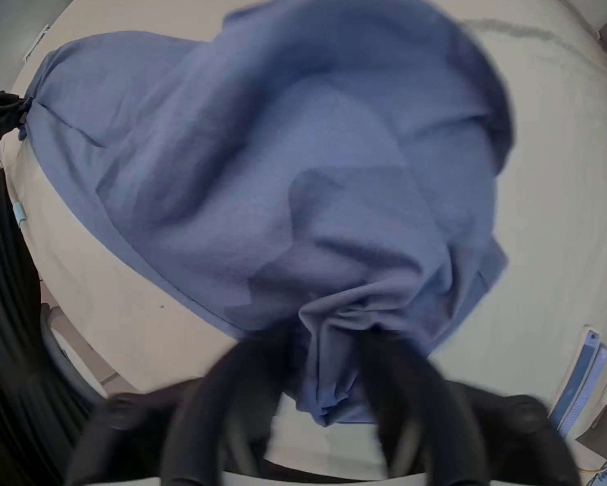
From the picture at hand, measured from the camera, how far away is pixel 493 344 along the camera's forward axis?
13.1 cm

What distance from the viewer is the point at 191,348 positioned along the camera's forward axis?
0.142 m

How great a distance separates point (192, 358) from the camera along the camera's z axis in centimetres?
14.2

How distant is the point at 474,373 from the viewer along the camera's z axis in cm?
13.2

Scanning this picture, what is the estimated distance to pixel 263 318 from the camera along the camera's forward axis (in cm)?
13.0

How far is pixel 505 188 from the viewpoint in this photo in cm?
12.6
